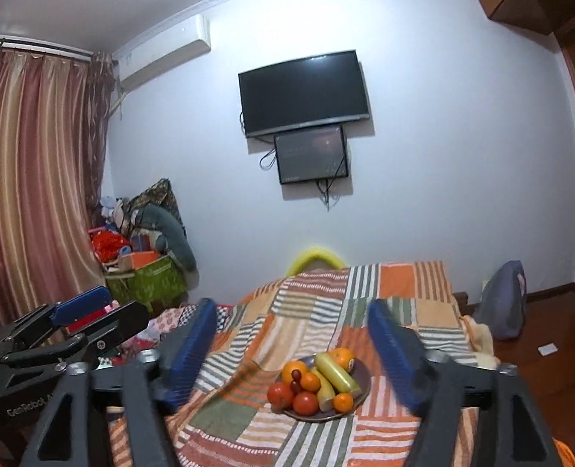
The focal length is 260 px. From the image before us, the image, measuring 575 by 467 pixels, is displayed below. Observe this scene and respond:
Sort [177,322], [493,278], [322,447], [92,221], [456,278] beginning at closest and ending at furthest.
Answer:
[322,447]
[177,322]
[493,278]
[456,278]
[92,221]

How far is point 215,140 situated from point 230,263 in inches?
32.71

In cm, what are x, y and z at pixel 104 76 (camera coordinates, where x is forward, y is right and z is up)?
(155.3, -158.0, 135.9)

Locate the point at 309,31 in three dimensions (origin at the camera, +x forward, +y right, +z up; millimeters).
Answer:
(1298, 129, 1270)

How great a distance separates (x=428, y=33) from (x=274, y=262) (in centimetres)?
181.2

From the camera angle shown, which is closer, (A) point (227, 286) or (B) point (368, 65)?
(B) point (368, 65)

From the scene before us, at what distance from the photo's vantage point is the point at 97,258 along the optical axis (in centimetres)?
149.3

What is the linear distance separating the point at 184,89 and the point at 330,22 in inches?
43.10

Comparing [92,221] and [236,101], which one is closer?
[236,101]

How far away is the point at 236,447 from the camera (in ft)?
1.054

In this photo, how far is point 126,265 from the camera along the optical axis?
1421 mm

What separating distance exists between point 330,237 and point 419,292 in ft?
2.877

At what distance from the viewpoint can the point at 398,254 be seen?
4.816 feet

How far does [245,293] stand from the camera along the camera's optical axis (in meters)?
1.783

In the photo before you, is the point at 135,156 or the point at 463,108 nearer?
the point at 463,108

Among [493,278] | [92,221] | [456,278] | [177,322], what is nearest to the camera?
[177,322]

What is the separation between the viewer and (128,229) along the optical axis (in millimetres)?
1638

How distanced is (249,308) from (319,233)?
2.782 ft

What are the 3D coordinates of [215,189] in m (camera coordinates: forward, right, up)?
(1.675, -0.472, 0.292)

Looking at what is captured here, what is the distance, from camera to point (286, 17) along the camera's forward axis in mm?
1302

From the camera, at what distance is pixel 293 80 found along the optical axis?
1.334 meters

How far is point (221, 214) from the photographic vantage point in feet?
5.581

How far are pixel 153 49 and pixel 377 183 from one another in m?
1.876
